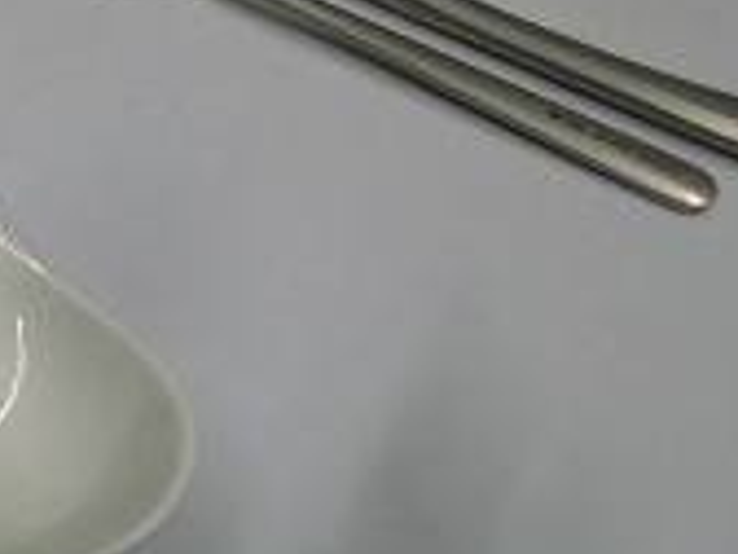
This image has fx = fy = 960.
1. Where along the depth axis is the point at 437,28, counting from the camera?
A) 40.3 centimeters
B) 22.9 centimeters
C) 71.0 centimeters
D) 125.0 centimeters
B) 22.9 centimeters
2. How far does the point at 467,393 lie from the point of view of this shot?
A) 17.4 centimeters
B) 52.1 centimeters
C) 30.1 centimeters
A) 17.4 centimeters
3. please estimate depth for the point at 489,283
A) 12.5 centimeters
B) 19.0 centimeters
B) 19.0 centimeters
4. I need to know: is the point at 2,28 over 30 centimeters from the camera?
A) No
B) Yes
A) No
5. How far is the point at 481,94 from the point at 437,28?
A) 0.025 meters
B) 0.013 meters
A) 0.025 meters
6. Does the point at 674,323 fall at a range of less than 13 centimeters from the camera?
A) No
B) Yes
A) No
